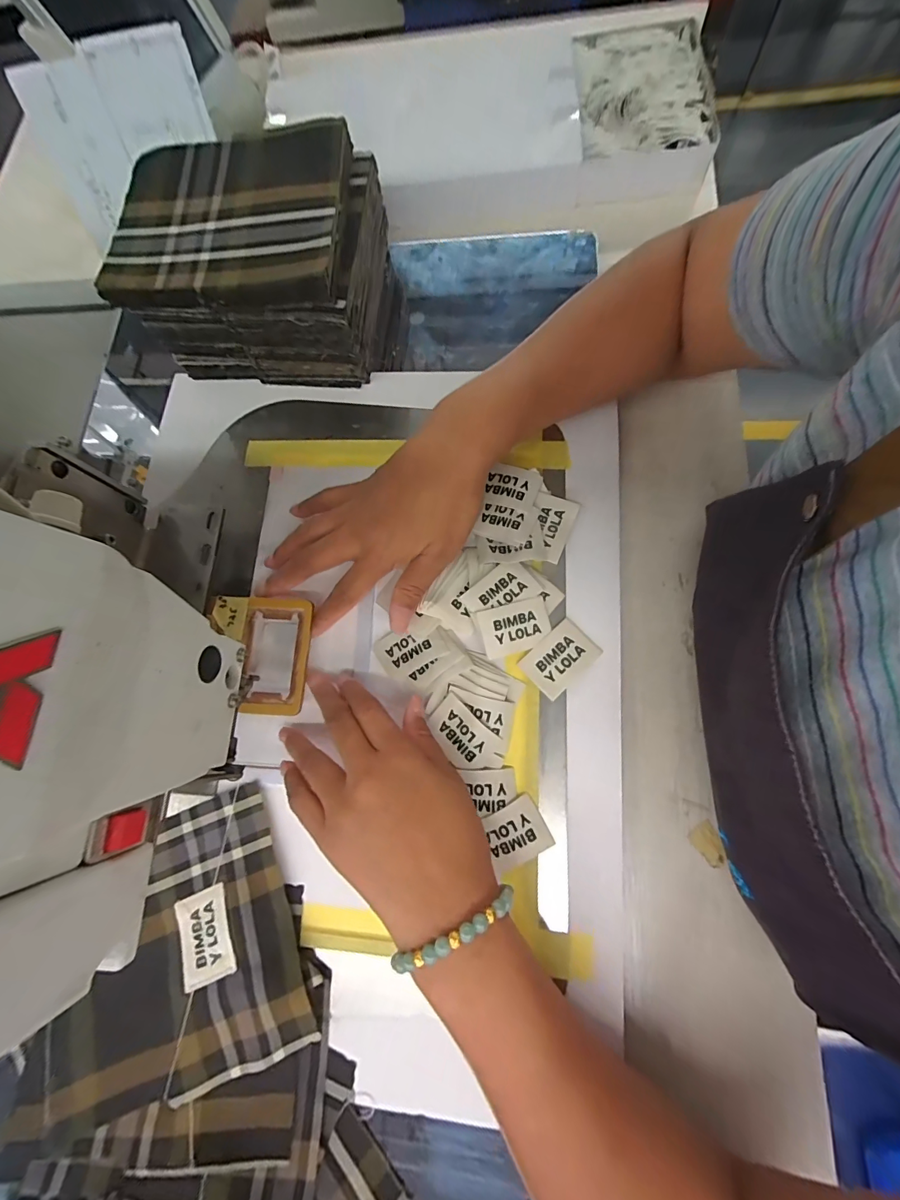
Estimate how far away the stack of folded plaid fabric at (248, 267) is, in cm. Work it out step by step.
Edges: (96, 283), (397, 283)
Real span ≈ 24.2 cm
Span in the image = 397 - 96 = 301 px
Focal length ≈ 420 px
Depth = focal length · real span / span in the image = 420 · 24.2 / 301 = 33.8 cm
